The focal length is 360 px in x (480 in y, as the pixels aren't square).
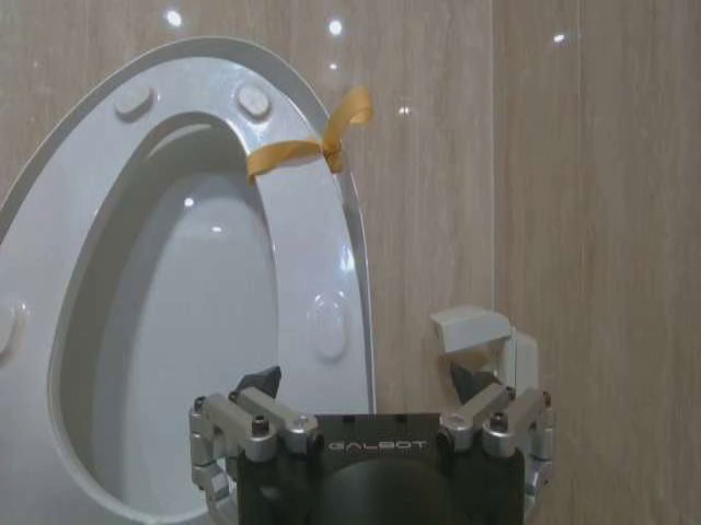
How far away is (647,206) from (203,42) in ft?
1.819

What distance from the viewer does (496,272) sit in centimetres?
67.0

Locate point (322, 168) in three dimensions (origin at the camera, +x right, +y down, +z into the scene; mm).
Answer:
(-33, -75, 367)

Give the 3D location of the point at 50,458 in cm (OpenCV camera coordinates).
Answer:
(-25.6, 12.3, 29.4)

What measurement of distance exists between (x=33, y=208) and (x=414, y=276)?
541mm

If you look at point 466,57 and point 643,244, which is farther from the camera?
point 466,57

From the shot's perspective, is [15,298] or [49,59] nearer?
[15,298]

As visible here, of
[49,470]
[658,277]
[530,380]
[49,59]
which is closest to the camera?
[49,470]

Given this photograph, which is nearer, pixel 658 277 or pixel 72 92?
pixel 658 277

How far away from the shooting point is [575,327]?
0.510m

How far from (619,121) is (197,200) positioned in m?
0.521

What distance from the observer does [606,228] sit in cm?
45.3

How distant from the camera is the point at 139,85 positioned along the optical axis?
0.380 meters

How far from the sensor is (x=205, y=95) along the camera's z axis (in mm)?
387

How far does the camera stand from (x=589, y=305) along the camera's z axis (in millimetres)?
481

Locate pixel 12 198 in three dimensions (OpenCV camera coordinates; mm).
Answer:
(-349, -51, 357)

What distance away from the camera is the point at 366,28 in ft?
2.330

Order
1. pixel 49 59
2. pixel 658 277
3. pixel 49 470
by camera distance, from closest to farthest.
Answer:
pixel 49 470 → pixel 658 277 → pixel 49 59

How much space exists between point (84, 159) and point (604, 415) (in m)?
0.653

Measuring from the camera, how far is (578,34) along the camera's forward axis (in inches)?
19.96

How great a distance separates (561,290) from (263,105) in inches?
18.68

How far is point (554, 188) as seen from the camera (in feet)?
1.840

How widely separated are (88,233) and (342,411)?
279 mm
